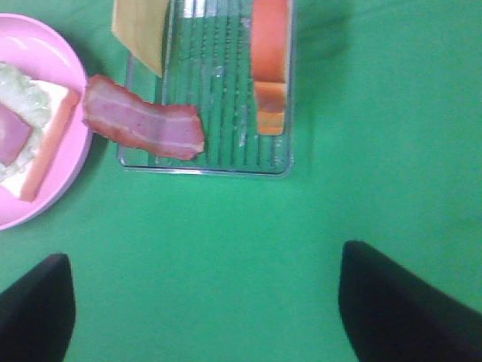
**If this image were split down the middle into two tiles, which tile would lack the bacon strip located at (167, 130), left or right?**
right

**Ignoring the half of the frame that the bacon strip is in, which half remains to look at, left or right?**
right

